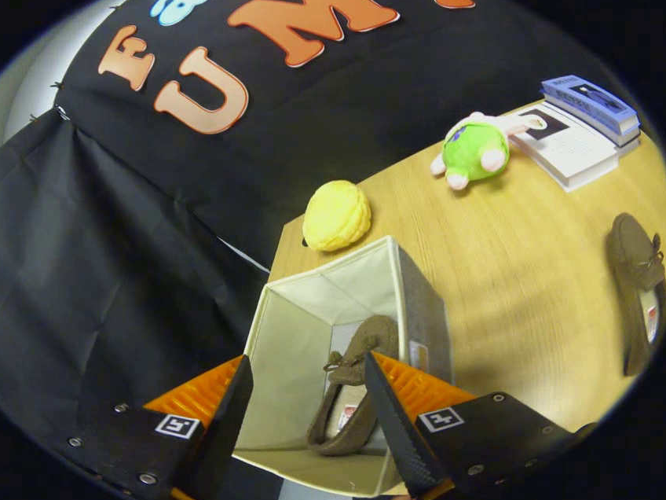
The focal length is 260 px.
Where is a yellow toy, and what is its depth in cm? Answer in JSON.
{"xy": [336, 215], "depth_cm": 49.2}
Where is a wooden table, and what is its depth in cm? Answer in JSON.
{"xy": [517, 273], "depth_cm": 25.9}
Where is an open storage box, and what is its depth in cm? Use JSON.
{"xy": [298, 328], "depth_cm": 36.0}
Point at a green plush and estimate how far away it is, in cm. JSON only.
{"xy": [475, 151], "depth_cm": 31.2}
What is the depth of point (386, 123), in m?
0.574
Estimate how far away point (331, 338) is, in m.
0.403
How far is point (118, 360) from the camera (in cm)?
58.7
